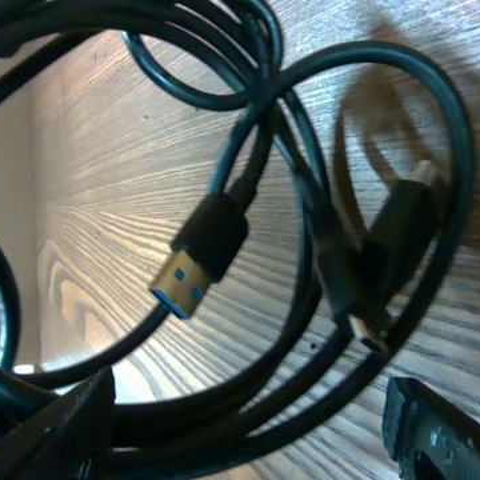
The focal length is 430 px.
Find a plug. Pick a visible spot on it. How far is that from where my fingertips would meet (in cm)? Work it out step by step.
Where the fingertips would meet: pixel (254, 397), depth ~ 9.5 cm
Plug: pixel (211, 238), depth ~ 12.2 cm
Forward = object depth - fingertip depth = 12.2 - 9.5 = 2.7 cm
Right of the fingertips ~ -1.2 cm
Down from the fingertips ~ -3.5 cm
Distance = sqrt(forward**2 + right**2 + down**2) = sqrt(2.7**2 + (-1.2)**2 + (-3.5)**2) = 4.6 cm
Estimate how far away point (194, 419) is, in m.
0.112
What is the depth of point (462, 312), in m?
0.123
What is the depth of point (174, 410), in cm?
11.0
